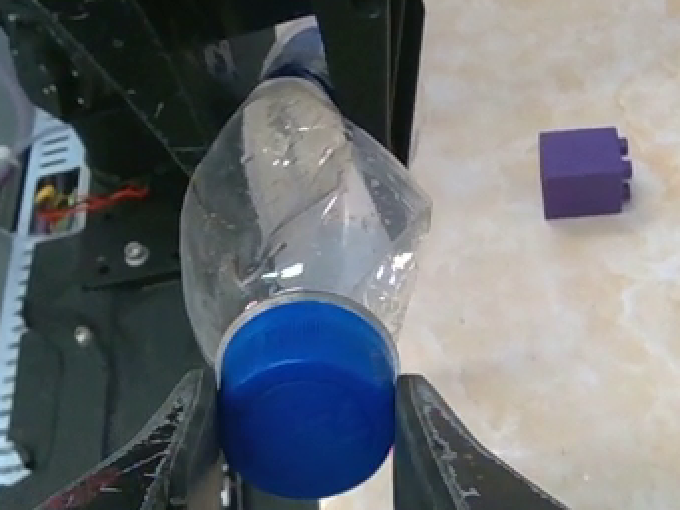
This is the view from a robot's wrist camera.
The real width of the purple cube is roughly four centimetres.
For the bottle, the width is five centimetres.
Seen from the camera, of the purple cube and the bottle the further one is the purple cube.
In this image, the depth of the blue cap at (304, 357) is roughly thirteen centimetres.
